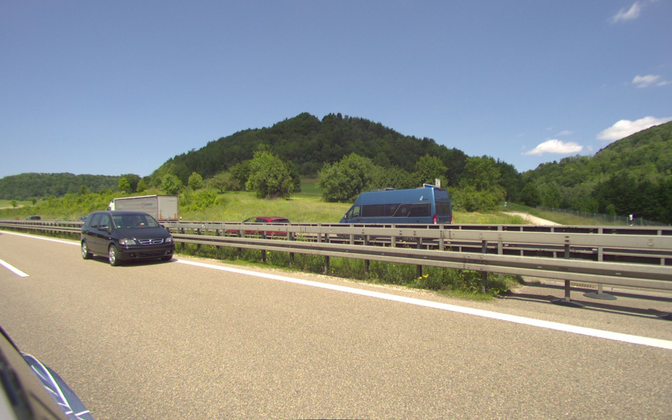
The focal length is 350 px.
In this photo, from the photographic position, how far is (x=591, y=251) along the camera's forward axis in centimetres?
635

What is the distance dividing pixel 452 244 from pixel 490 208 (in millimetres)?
8200

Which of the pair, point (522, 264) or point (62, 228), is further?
point (62, 228)

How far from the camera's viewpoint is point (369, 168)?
79450mm

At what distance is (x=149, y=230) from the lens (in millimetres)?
11455

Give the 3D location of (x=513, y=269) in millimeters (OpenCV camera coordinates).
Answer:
(3062, 991, 5840)

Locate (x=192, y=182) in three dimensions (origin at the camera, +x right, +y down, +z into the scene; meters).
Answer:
(-28.85, -5.27, 72.83)

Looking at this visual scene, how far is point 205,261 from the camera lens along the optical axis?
1180 cm

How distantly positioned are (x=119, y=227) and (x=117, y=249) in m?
3.25

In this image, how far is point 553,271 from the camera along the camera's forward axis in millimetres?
5466

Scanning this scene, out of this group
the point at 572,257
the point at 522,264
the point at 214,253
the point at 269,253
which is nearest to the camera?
the point at 522,264

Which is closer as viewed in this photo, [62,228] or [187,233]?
[187,233]

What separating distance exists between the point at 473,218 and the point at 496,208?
186cm

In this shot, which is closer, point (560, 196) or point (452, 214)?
point (452, 214)

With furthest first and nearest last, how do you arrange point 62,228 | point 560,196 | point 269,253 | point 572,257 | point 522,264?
point 560,196
point 62,228
point 269,253
point 572,257
point 522,264

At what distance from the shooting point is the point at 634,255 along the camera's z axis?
20.1 ft

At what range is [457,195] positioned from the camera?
15326 millimetres

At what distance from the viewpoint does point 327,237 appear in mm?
9181

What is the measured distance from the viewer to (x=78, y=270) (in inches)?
387

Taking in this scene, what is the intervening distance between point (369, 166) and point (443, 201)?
64.4m

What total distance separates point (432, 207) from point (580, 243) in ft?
34.7

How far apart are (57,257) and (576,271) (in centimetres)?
1595

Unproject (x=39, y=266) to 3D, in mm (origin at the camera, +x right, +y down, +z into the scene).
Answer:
(-8760, 1699, 10507)
